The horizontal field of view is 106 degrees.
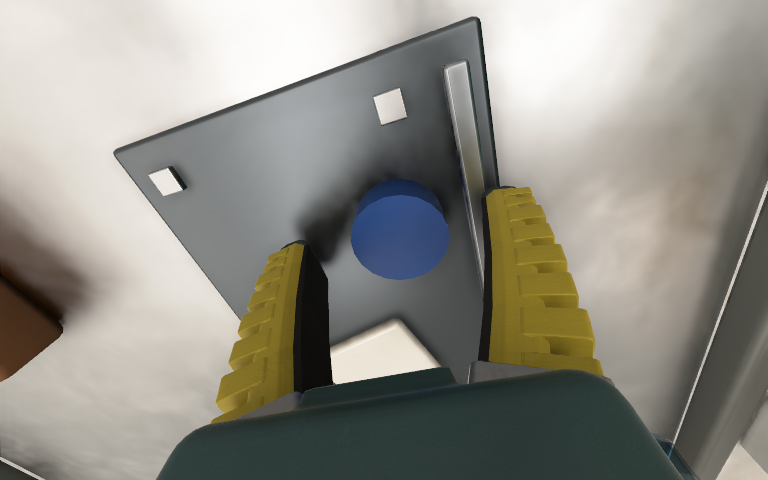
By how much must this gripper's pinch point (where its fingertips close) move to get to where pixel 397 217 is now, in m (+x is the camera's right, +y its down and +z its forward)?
(-0.001, -0.012, -0.016)

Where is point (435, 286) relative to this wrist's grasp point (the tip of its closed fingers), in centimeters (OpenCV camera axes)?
(2.3, 2.5, 2.8)

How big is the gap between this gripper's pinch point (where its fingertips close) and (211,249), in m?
0.103

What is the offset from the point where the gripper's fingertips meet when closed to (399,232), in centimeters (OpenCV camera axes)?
(0.0, -0.5, -1.2)

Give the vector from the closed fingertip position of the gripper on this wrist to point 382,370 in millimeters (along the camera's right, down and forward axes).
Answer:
(-7, 86, 56)

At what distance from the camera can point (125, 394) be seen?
0.826 feet

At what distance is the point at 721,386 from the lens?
0.195 metres

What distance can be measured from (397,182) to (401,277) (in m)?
0.045

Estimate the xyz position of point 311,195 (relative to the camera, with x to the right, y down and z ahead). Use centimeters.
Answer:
(-3.5, -2.2, 14.2)

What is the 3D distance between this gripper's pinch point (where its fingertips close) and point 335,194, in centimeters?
3.9

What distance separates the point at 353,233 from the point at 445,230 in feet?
0.132

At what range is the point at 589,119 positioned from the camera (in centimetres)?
13.0

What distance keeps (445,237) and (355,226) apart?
4.0 centimetres

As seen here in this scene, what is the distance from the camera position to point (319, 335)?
0.349 feet

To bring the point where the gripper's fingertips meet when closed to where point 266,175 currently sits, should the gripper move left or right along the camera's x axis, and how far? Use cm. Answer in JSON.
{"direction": "left", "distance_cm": 6.2}

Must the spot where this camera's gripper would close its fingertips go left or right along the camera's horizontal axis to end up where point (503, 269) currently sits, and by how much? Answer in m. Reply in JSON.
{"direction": "right", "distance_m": 0.027}

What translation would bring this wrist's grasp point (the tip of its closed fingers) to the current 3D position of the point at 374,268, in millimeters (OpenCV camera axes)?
(-11, 11, -2)

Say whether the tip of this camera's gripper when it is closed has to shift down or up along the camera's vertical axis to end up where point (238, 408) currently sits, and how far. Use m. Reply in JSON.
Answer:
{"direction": "down", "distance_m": 0.037}

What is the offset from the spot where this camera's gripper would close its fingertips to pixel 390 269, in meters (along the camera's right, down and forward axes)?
(-0.003, 0.012, -0.002)

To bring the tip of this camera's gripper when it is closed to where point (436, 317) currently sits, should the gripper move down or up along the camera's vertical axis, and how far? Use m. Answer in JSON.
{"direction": "down", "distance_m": 0.046}
